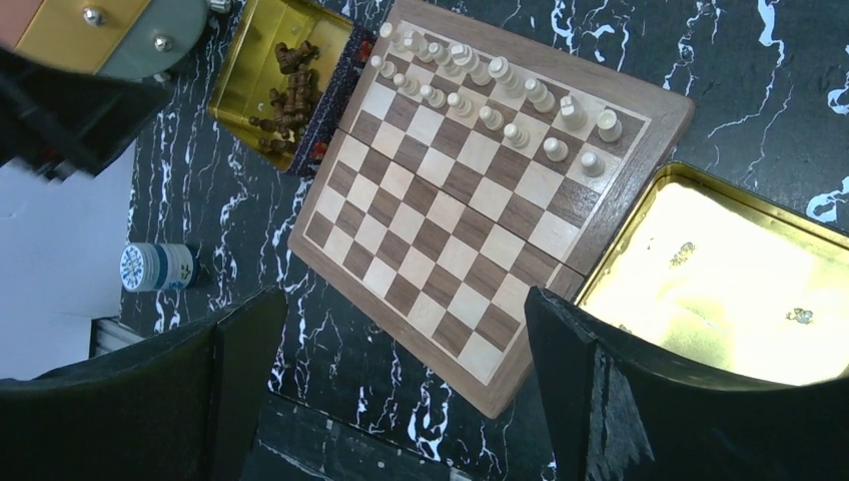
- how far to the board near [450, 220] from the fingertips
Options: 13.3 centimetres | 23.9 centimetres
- 23.9 centimetres
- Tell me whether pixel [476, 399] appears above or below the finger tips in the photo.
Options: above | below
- below
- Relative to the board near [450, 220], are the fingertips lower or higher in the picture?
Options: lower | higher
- lower
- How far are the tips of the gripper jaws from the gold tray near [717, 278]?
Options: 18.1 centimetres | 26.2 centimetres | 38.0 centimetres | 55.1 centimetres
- 26.2 centimetres
